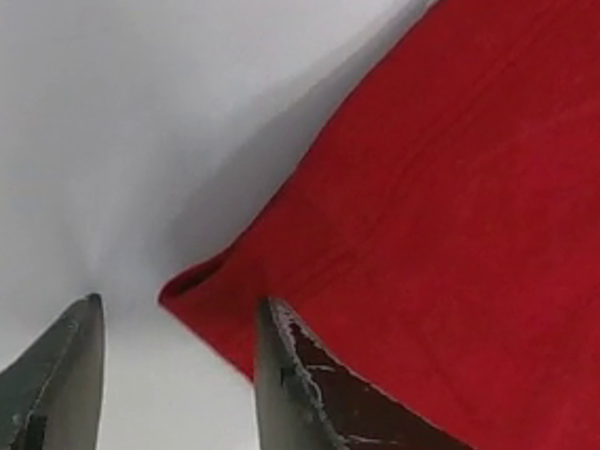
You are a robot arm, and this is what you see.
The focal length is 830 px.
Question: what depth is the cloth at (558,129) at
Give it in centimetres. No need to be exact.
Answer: 18 cm

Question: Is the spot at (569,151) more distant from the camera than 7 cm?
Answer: Yes

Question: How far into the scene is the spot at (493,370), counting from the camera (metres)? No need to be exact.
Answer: 0.19 m

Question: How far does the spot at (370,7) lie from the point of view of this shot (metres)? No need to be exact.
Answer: 0.15 m

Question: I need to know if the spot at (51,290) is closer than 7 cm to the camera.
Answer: No

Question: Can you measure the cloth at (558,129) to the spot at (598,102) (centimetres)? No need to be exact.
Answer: 1 cm

